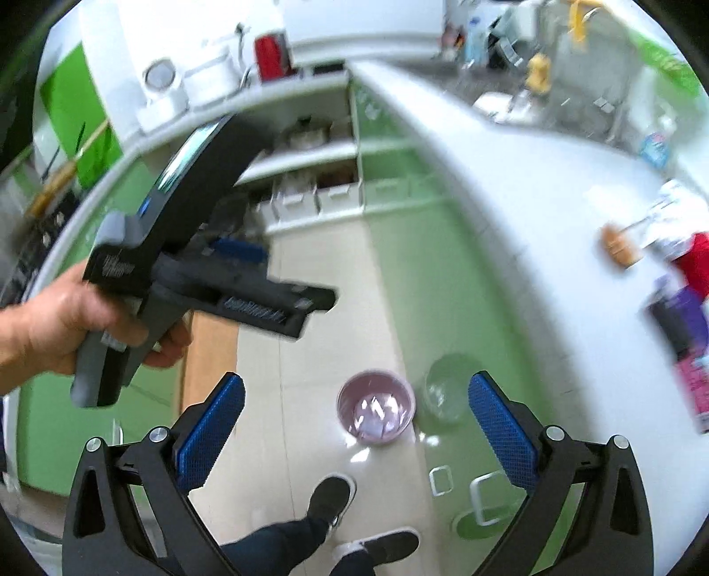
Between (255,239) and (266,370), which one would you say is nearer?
(266,370)

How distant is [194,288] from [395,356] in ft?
2.90

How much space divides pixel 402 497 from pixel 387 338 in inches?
22.05

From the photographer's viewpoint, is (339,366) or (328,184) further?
(328,184)

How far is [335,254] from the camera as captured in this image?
121.1 centimetres

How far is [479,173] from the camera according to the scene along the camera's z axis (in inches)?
6.95

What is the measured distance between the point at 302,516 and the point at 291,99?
1.59m

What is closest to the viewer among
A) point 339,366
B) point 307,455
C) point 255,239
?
point 307,455

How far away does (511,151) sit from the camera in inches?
7.83

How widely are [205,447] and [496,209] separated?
202 mm

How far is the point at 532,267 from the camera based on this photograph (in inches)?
5.34

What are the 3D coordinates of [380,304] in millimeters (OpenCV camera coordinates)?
(87, 17, 1062)

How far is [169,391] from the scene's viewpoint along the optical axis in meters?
0.82

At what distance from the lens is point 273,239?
4.224 ft

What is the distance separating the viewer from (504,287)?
177 mm

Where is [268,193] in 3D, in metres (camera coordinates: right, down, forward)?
(-0.440, -0.521, 1.211)

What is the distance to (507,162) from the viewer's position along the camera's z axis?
0.606ft
